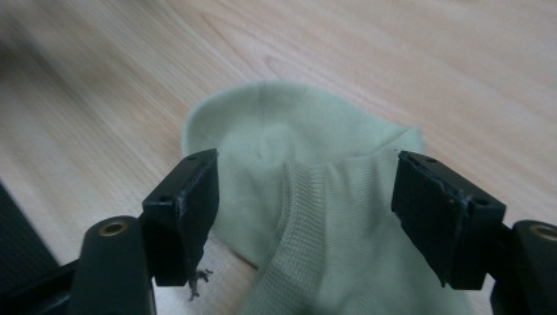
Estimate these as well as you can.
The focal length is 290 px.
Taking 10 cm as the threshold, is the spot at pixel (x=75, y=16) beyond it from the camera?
Yes
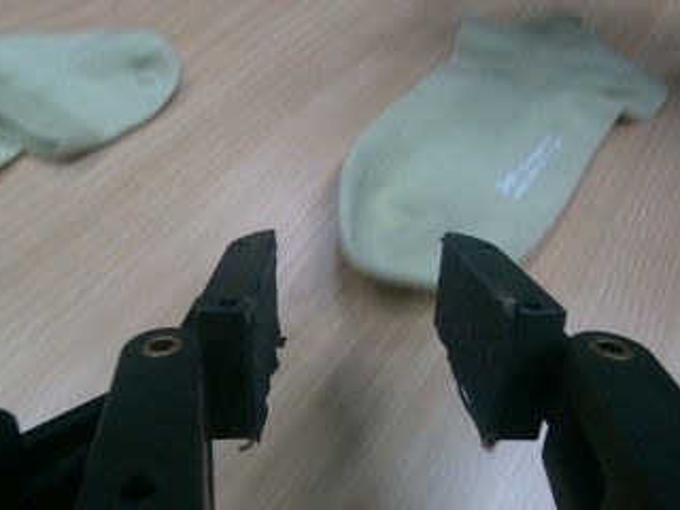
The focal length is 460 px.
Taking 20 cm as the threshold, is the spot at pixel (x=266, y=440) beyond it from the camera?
No
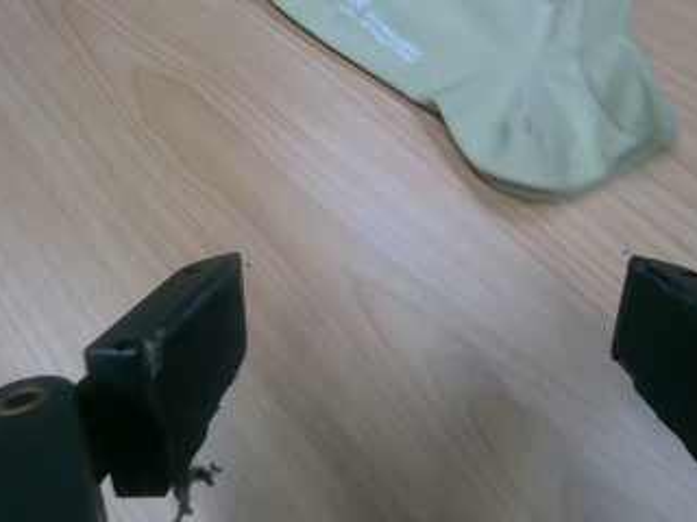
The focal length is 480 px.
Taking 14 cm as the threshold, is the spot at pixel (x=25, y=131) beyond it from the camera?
Yes
